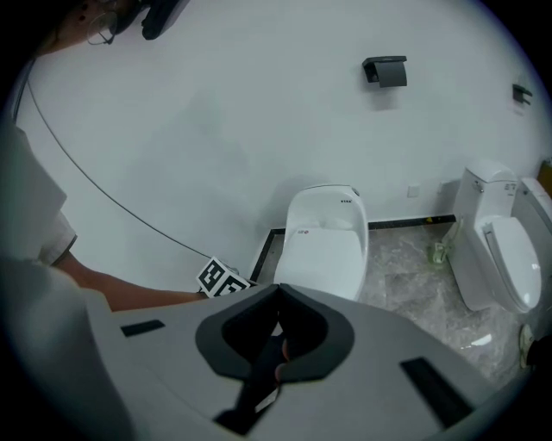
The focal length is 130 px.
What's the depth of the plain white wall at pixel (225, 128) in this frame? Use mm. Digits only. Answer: 716
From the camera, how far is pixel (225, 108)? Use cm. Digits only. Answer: 61.1
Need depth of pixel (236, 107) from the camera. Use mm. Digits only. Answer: 598
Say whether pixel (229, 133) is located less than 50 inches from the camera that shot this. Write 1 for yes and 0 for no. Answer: 1
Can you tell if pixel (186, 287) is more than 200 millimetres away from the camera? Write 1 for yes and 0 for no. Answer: 1
